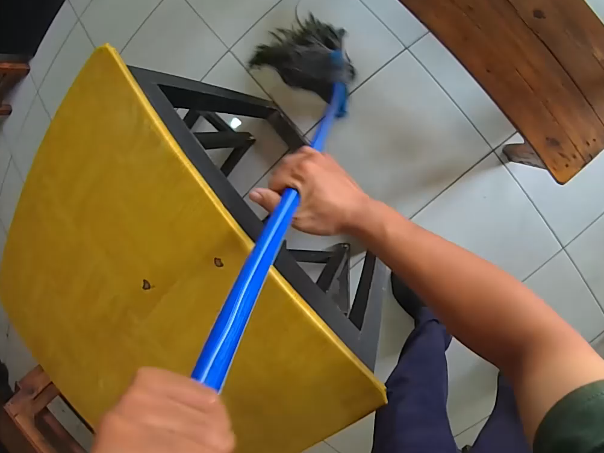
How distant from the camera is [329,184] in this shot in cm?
40.0

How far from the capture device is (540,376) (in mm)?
231

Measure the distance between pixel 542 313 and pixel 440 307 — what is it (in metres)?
0.100

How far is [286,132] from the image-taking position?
3.593ft

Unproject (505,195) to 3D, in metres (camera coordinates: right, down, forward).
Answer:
(0.614, -0.102, 1.009)

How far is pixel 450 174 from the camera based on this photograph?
1.037 m

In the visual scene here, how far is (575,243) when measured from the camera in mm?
974

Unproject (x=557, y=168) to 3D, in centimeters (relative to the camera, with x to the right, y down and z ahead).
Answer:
(47.9, -12.1, 58.2)

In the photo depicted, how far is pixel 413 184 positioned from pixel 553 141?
509 millimetres

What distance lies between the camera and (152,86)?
49.7 cm

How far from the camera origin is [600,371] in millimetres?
211

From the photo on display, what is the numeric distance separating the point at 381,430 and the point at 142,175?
67.7cm

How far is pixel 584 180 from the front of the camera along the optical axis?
0.910m

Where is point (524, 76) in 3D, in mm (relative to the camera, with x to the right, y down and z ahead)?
(396, -294, 561)

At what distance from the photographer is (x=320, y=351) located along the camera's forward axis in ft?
1.351
